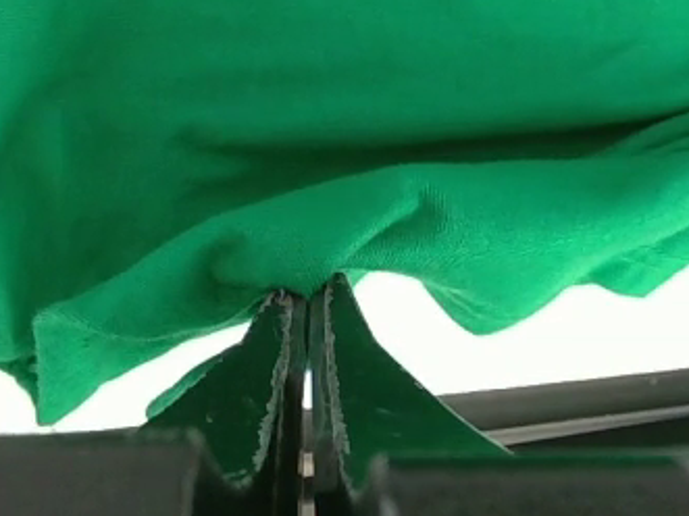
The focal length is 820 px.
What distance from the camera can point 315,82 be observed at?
18.4 cm

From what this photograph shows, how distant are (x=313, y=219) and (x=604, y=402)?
158 millimetres

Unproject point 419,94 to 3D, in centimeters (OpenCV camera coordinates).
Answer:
(1.8, -3.9, 19.2)

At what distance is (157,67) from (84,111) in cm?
1.8

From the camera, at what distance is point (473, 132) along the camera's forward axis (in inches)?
7.91

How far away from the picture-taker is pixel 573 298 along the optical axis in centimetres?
24.8

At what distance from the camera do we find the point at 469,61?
0.633 ft

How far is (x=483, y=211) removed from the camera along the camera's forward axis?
182 mm

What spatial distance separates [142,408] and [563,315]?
126 mm

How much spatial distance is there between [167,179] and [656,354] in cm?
17.5

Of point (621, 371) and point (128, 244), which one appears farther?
point (621, 371)

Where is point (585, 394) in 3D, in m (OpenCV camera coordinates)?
(0.079, 0.044, 0.272)

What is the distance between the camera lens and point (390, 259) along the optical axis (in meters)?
0.18

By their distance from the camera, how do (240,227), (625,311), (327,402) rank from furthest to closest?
1. (625,311)
2. (240,227)
3. (327,402)

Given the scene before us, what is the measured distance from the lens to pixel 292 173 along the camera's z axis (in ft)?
0.63

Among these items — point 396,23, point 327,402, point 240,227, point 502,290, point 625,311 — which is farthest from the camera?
point 625,311

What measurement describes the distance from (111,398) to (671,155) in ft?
0.52

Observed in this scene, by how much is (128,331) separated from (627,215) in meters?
0.12

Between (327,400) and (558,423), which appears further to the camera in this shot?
(558,423)

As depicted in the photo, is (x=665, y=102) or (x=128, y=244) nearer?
(x=128, y=244)

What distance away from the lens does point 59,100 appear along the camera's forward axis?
17.0 cm

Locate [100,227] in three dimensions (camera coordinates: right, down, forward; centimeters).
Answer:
(-5.6, -0.7, 18.4)

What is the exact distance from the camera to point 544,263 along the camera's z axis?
19.8 cm
